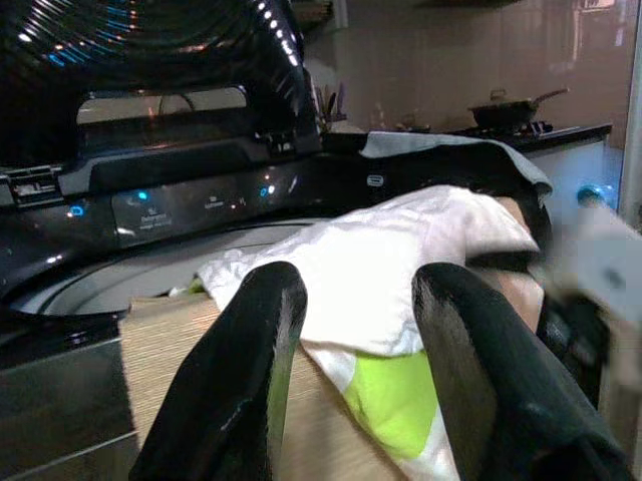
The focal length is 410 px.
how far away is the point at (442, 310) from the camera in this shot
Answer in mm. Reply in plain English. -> Somewhere near 84 mm.
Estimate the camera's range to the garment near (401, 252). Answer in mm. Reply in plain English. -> It's about 263 mm away.
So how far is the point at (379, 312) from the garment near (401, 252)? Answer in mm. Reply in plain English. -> Roughly 46 mm in a straight line.
